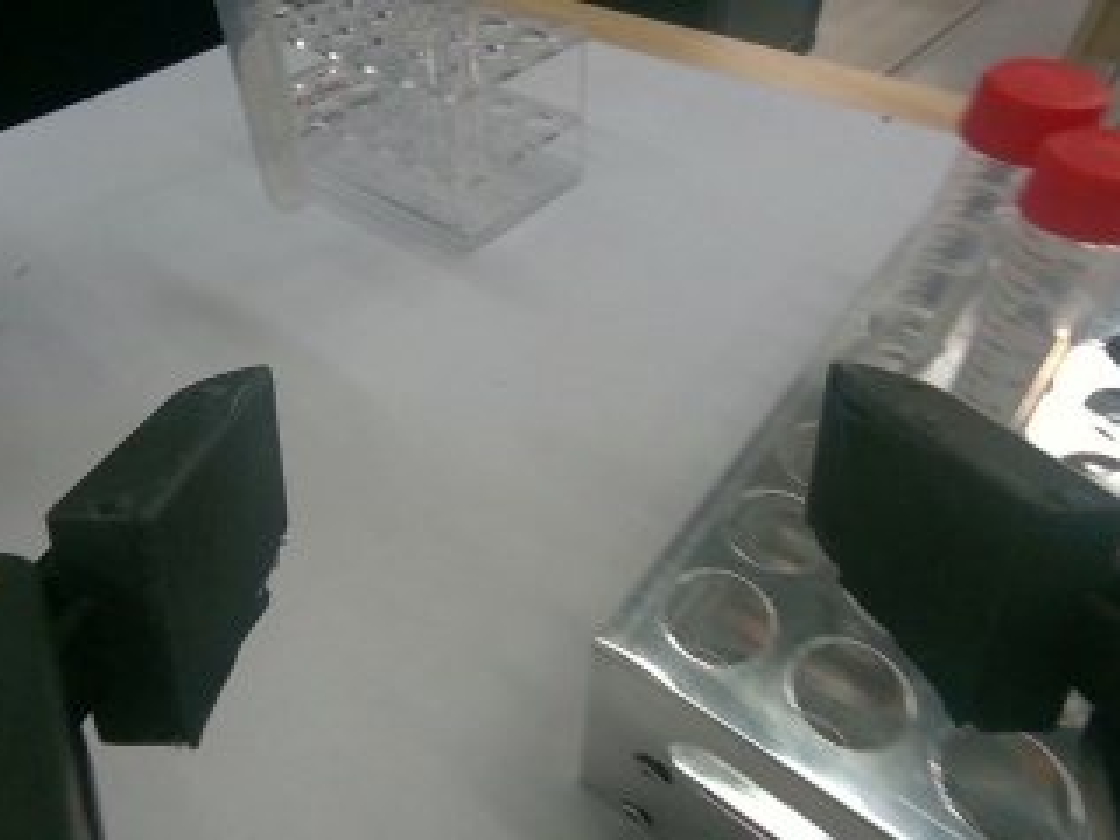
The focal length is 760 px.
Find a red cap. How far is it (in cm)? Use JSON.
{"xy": [1041, 96], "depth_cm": 13.0}
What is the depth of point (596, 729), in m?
0.16
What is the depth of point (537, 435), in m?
0.26
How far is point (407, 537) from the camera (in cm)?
23.7
